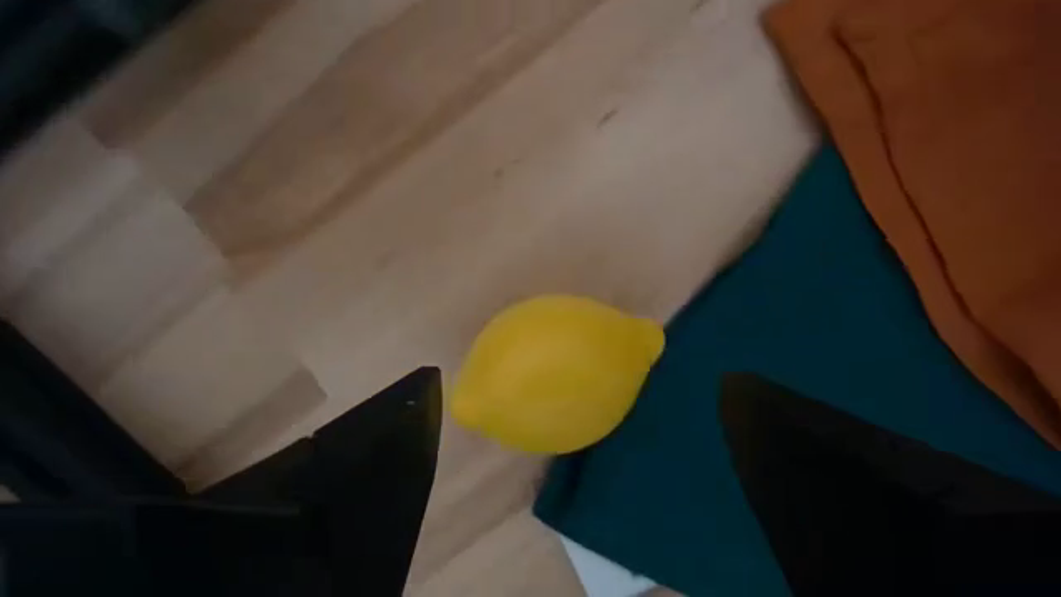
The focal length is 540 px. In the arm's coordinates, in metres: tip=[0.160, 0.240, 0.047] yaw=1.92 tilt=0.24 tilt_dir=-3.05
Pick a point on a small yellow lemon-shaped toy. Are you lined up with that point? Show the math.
Small yellow lemon-shaped toy: pixel (561, 357)
Spot straight below the gripper: (564, 359)
Gap right in the image ≈ -0.001 m
Gap up in the image ≈ 0.000 m
Image right, in the arm's axes = (cos(yaw), sin(yaw)) = (cos(1.92), sin(1.92)) = (-0.342, 0.940)
Image up, in the arm's axes = (-sin(yaw), cos(yaw)) = (-0.940, -0.342)
Move = gap right × image right + gap up × image up = -0.001 × (-0.342, 0.940) + 0.000 × (-0.940, -0.342) = (0.000, -0.001) m
New position = tip + move = (0.160, 0.240) + (0.000, -0.001) = (0.160, 0.239) m
Distance to move = √(0.000² + (-0.001)²) = 0.001 m
Lined up (within 0.02 m)? 0.001 < 0.02, so yes
